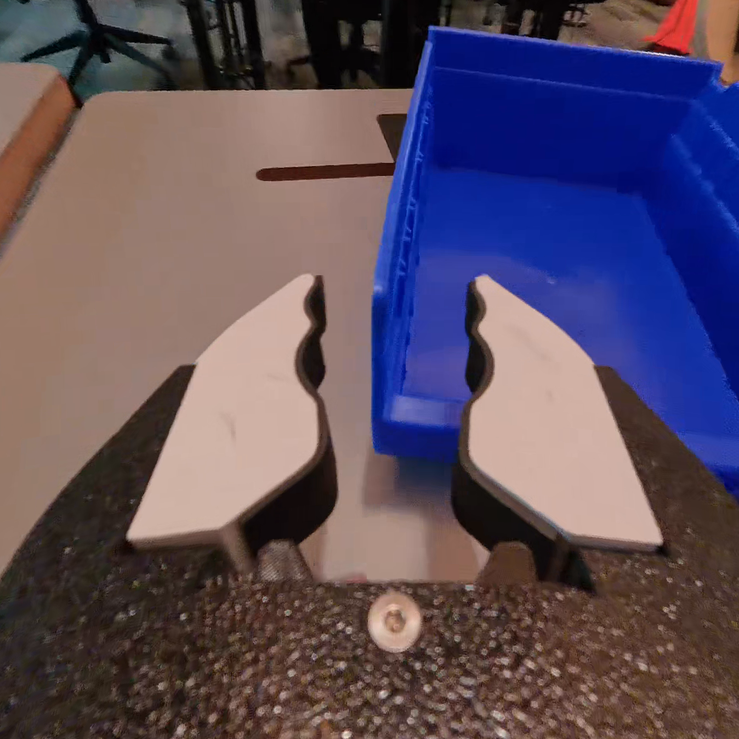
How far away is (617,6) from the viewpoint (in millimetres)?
3336

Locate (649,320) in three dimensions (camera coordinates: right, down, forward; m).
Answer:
(0.179, -0.032, 0.266)

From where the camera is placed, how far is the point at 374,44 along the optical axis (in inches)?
78.40

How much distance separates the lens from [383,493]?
0.204 metres

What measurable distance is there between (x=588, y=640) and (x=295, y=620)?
0.105 ft

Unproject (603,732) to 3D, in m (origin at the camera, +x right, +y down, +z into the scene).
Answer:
(0.022, 0.033, 0.044)

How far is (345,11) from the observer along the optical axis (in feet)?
4.493

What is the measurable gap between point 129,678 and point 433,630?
31mm

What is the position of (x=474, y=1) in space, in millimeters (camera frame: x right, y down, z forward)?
(667, -2323, 2485)

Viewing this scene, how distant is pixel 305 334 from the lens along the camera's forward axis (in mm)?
100

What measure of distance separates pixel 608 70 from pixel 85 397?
39.4 cm

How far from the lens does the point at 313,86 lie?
1.952 m

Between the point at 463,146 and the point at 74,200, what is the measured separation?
30.0cm

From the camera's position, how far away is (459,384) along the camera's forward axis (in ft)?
0.778

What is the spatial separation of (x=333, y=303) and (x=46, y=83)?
1.115 feet

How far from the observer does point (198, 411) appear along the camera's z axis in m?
0.084

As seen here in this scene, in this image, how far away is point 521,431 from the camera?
0.077 m

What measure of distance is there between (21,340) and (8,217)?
0.388 ft
